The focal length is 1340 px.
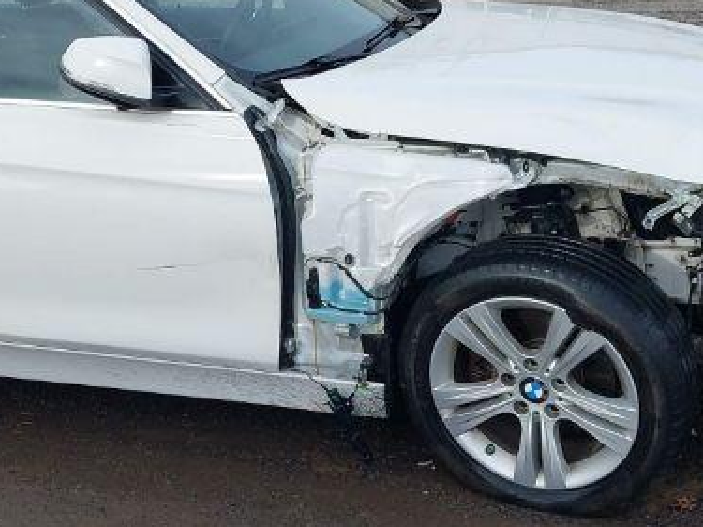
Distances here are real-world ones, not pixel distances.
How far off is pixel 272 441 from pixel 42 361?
0.76 meters

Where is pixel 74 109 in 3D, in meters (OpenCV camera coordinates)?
(-0.80, -0.44, 3.78)

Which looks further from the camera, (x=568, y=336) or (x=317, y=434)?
(x=317, y=434)

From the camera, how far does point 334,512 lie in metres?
3.80

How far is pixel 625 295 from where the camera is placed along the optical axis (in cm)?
349

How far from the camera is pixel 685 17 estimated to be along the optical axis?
32.9 ft

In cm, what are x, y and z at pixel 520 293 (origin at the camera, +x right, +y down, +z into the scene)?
(43, 7, 355)

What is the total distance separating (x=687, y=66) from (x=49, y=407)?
2323 mm

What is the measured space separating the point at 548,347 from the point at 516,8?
5.62ft

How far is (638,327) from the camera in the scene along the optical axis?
347cm

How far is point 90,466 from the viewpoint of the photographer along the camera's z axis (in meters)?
4.10

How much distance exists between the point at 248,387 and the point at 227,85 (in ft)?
2.86

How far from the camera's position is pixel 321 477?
13.1 ft

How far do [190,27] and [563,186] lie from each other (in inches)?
46.7

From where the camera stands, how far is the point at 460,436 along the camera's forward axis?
149 inches

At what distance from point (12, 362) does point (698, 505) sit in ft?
6.66

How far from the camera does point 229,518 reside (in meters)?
3.80

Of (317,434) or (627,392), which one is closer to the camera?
(627,392)

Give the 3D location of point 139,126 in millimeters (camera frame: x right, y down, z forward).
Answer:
(-596, -384, 3711)

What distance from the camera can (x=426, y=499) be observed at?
3852mm
